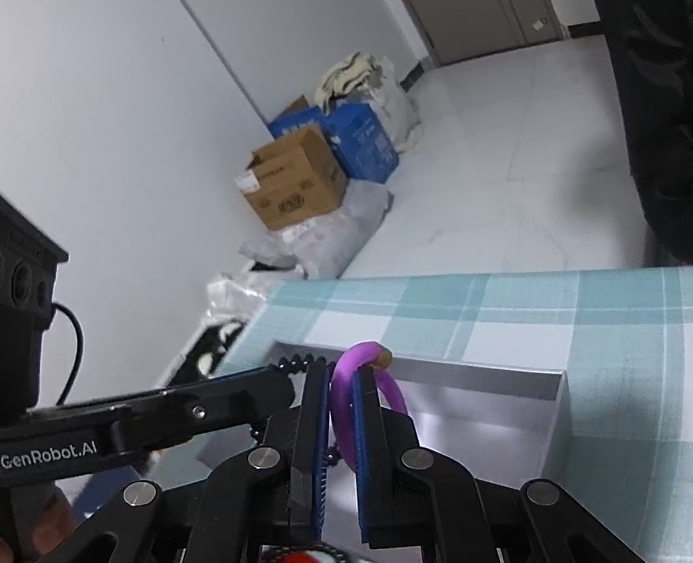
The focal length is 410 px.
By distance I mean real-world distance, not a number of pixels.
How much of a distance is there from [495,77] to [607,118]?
0.816m

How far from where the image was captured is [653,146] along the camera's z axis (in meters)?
0.292

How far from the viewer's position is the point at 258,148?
1.278m

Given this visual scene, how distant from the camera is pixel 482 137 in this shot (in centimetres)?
134.8

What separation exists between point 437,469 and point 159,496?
55 mm

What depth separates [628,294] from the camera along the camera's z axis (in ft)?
0.708

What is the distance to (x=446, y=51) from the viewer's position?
2164 millimetres

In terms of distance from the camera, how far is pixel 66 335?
0.853 meters

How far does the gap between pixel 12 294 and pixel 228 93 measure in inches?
50.88

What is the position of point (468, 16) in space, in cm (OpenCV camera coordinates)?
(71.6, -153.9, 191.8)

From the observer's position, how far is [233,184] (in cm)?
125.5

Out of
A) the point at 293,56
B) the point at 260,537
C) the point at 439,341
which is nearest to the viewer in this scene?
the point at 260,537

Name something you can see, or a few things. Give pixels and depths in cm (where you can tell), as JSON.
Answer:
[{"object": "purple ring bracelet", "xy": [346, 401]}, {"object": "box", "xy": [489, 408], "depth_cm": 19.6}]

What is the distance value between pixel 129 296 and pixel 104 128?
475 mm

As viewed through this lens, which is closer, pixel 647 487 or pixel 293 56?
pixel 647 487

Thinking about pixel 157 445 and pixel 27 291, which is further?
pixel 27 291

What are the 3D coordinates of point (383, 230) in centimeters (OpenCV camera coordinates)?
(11.2, -15.5, 122.6)

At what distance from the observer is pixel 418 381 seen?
0.211 m
